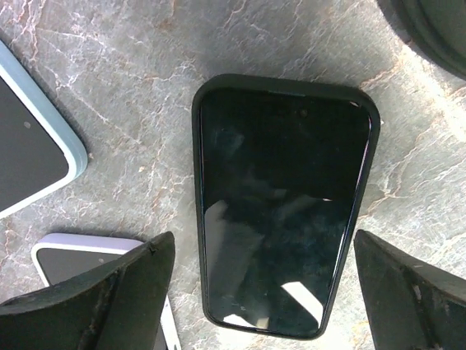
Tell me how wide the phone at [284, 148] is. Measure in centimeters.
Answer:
My estimate is 7.6 centimeters.
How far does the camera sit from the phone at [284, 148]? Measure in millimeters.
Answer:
Around 135 millimeters.
